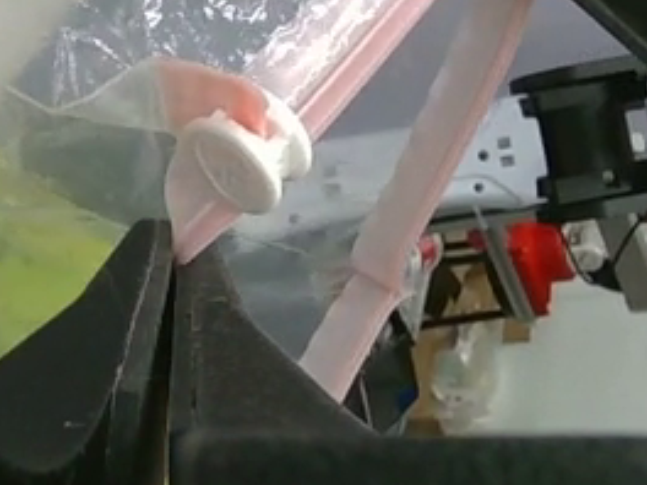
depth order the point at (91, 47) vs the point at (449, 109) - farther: the point at (449, 109)
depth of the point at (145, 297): 109 mm
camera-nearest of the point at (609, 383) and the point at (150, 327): the point at (150, 327)
